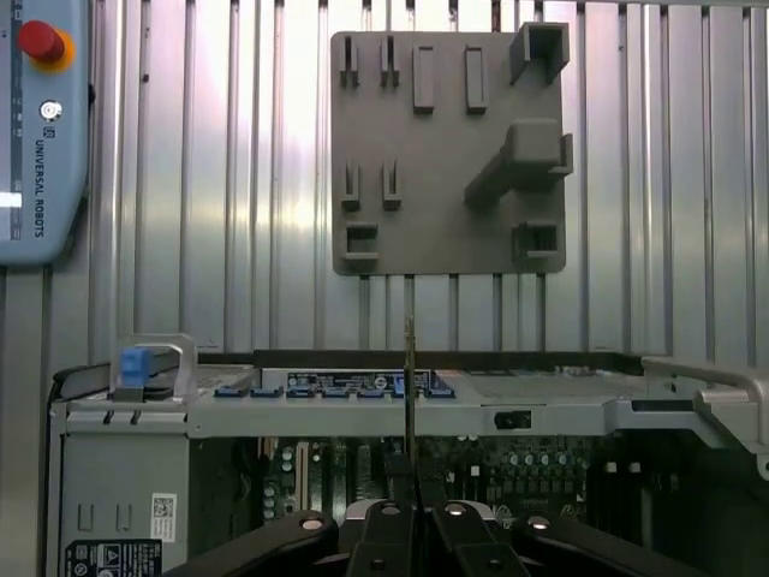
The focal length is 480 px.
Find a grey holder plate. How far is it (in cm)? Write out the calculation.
Pixel: (452, 149)
Edges: (451, 33), (451, 273)
Apparent size = 273 - 33 = 240 px
True size ≈ 21.7 cm
Depth = focal length * true size / apparent size = 480 * 21.7 / 240 = 43.4 cm
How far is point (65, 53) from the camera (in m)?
0.386
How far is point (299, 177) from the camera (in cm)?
42.4
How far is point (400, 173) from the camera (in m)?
0.419
